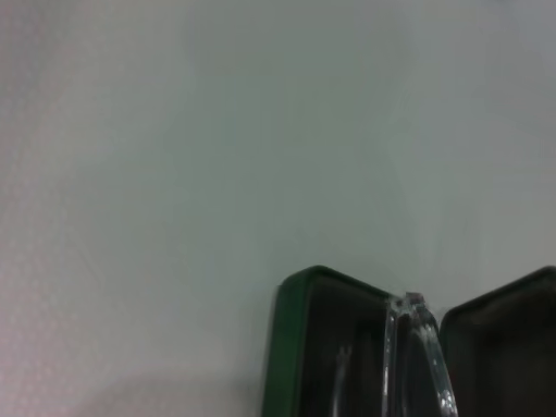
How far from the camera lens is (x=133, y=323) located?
0.190 m

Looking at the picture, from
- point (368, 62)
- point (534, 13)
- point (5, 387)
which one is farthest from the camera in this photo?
point (534, 13)

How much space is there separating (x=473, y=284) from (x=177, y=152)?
0.442 feet

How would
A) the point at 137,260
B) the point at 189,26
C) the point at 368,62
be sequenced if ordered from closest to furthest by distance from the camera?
the point at 137,260
the point at 189,26
the point at 368,62

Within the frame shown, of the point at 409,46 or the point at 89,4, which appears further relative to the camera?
the point at 409,46

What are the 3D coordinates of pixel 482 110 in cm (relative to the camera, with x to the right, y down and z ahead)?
(9.8, -4.7, 31.4)

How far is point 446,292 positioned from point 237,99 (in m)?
0.111

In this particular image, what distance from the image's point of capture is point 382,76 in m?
0.284

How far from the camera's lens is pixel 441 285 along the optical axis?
26.1 centimetres

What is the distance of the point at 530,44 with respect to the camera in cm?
35.9

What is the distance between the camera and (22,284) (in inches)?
6.99

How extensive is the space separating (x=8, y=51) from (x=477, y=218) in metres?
0.195

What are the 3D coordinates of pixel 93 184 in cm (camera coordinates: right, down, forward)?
(-5.5, -0.7, 19.7)

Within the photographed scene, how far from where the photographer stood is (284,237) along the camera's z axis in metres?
0.228

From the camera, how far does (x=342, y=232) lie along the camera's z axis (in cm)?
24.2

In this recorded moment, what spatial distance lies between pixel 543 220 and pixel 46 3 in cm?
23.3

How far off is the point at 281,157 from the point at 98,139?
6.7cm

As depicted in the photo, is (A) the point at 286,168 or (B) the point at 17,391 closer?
(B) the point at 17,391

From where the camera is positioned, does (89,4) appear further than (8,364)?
Yes

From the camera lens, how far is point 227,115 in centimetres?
23.3

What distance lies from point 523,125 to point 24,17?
236mm

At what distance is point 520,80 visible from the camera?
13.45 inches

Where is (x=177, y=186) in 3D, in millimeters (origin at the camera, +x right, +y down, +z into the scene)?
(-32, -7, 212)
